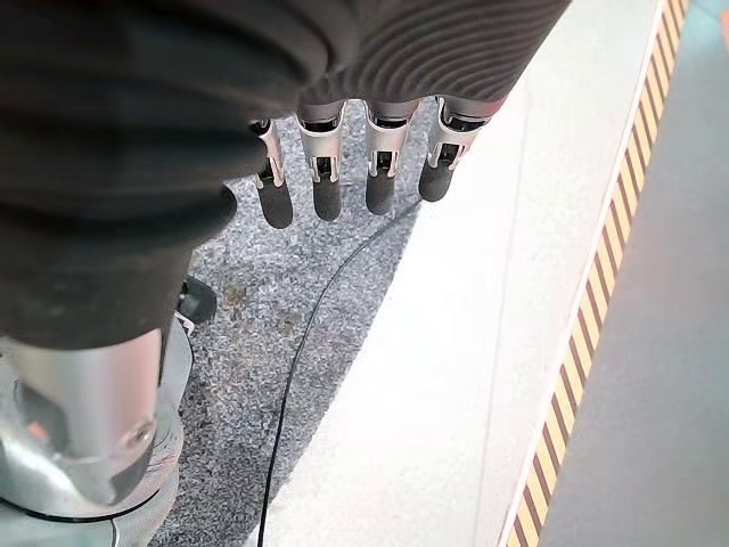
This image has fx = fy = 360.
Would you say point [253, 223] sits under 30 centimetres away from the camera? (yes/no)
No.

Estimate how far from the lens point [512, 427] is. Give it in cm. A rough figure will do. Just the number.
70

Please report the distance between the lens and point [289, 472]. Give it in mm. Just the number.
538

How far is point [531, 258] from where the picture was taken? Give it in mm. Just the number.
713

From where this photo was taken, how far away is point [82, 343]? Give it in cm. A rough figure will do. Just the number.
5

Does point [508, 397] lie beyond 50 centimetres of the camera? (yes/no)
Yes.

